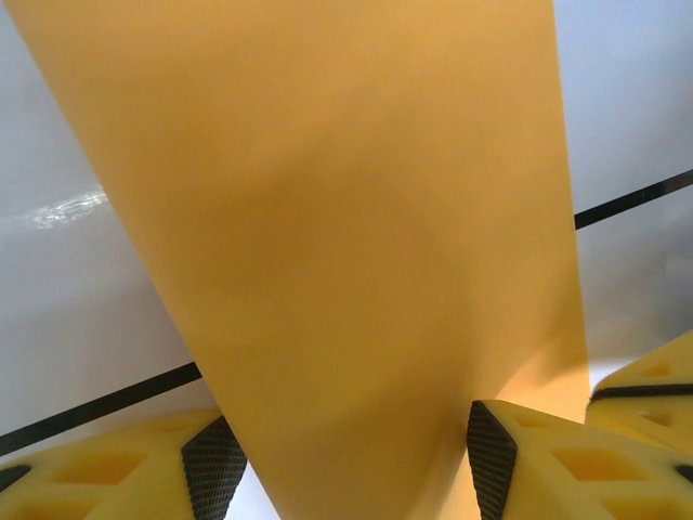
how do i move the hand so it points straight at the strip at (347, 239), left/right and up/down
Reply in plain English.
The in-plane displacement between the gripper axis and the strip at (347, 239) amounts to 0.0 inches left and 1.6 inches up.
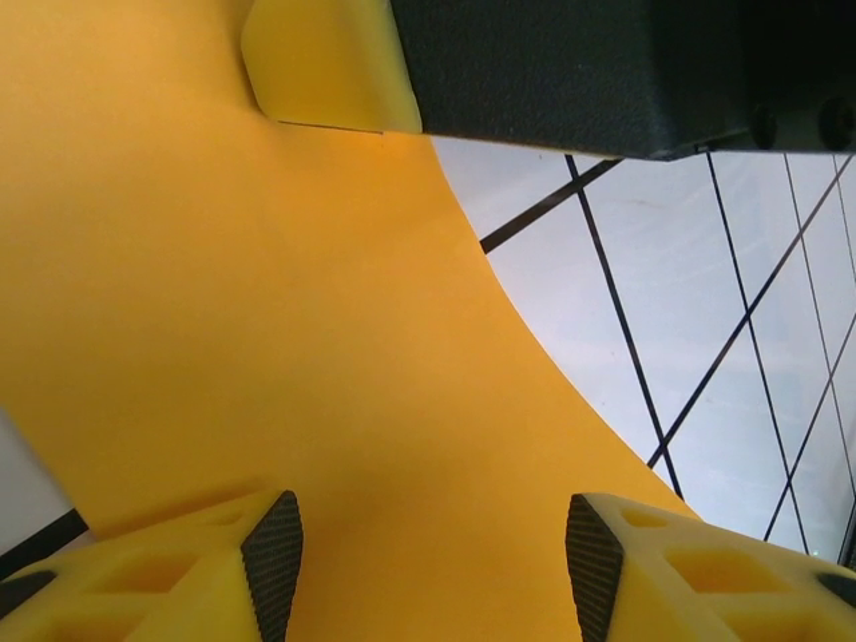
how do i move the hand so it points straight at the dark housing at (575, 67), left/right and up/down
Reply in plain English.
The in-plane displacement between the gripper axis and the dark housing at (575, 67) amounts to 0.7 inches right and 2.8 inches up.
